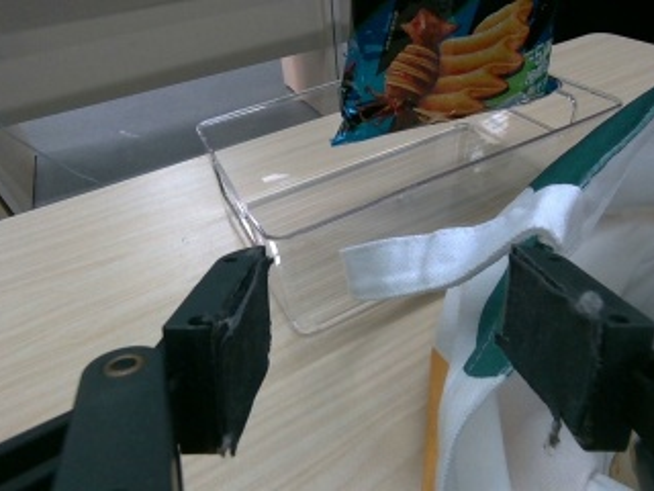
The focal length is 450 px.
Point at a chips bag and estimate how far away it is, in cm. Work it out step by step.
Position in the image: (448, 56)
Edges: (344, 72), (546, 72)
Size in pixels = 546 - 344 = 202 px
Physical size ~ 13.8 cm
Distance = focal length * physical size / size in pixels = 450 * 13.8 / 202 = 30.7 cm
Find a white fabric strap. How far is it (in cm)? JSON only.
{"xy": [397, 266], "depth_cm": 17.3}
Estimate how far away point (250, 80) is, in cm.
224.0
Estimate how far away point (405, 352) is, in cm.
25.7
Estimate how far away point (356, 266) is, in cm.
18.4
